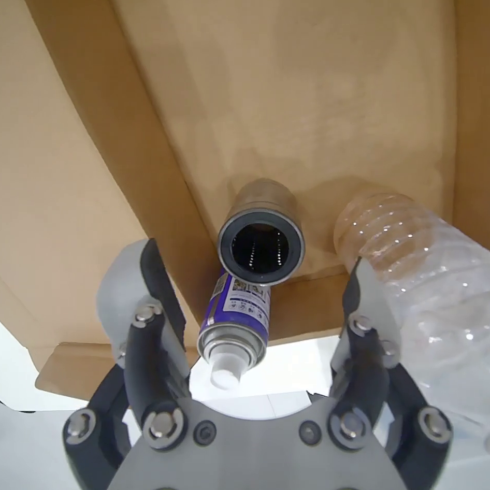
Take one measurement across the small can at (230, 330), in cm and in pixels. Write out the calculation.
Actual span ≈ 4.1 cm
Endpoints: (203, 322), (267, 343)
Span in pixels = sqrt((267 - 203)^2 + (343 - 322)^2) = 67 px
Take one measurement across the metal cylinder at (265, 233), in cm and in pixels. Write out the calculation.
Actual span ≈ 4.8 cm
Endpoints: (228, 216), (304, 252)
Span in pixels = sqrt((304 - 228)^2 + (252 - 216)^2) = 84 px
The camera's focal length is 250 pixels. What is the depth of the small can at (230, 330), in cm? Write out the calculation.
Distance = focal length * actual span / span in pixels = 250 * 4.1 / 67 = 15.3 cm
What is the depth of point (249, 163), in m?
0.190
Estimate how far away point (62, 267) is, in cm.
18.8
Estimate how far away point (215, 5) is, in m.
0.143
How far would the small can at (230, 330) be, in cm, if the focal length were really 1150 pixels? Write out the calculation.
Distance = focal length * actual span / span in pixels = 1150 * 4.1 / 67 = 70.4 cm
